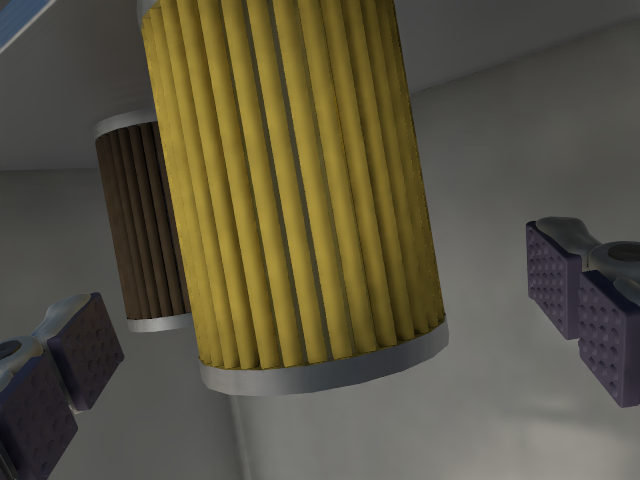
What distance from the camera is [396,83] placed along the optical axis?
13.1 cm

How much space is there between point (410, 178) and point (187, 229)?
5.7 centimetres

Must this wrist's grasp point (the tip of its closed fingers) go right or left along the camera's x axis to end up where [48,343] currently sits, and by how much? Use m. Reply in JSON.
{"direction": "left", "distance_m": 0.063}

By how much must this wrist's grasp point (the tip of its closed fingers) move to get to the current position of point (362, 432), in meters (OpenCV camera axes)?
(0.030, 0.116, 0.213)

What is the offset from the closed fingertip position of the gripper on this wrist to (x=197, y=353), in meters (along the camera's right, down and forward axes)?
(-0.096, 0.076, 0.279)

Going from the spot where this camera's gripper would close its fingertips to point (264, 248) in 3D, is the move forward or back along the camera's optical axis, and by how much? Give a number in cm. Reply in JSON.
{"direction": "back", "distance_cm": 3.1}

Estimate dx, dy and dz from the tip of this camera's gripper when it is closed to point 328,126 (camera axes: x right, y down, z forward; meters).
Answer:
(0.004, -0.040, -0.031)

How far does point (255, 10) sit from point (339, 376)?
82mm

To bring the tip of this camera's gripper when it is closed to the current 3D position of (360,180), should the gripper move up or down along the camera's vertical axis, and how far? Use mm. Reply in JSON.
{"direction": "up", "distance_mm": 28}

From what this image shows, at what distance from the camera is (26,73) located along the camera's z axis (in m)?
0.173

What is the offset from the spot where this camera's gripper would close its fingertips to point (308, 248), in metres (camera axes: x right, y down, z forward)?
(-0.001, -0.013, -0.031)

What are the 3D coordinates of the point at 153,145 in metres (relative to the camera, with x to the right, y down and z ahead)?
(-0.075, -0.043, 0.242)

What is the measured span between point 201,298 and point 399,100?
6.9cm

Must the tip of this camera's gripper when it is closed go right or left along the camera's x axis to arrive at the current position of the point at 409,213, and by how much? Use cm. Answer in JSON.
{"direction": "right", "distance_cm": 2.3}

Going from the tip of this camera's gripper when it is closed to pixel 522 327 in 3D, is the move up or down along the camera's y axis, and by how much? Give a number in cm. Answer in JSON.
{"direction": "down", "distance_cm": 3.1}

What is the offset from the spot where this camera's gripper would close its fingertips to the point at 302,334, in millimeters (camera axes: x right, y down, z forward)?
(-2, 7, -27)

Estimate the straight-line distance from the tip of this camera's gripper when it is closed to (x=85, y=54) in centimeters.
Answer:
10.2

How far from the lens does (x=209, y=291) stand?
0.427ft

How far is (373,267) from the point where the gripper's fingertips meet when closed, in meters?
0.032

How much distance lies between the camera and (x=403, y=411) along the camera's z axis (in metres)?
0.337
